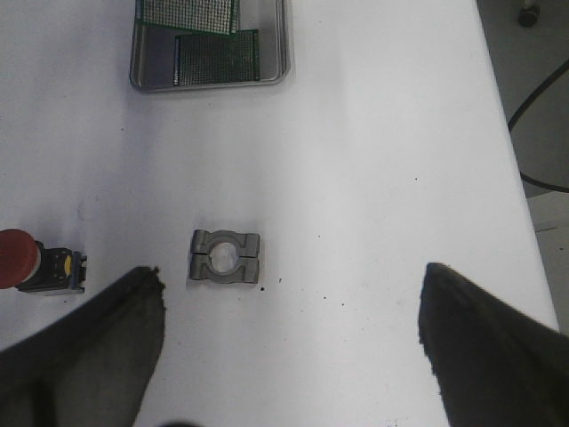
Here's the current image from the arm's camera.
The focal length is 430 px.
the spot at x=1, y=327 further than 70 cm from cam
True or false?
false
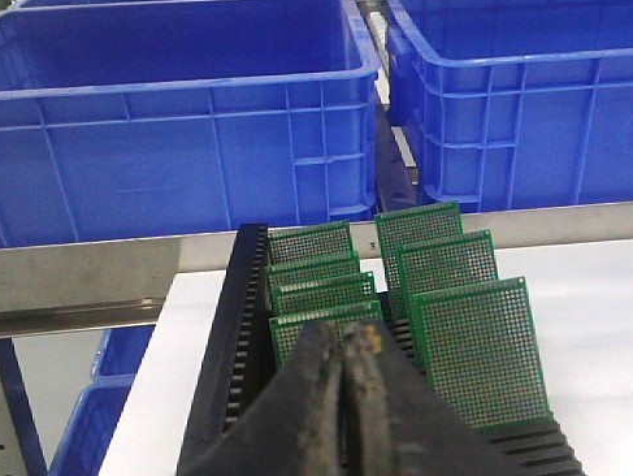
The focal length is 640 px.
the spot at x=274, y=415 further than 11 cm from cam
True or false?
false
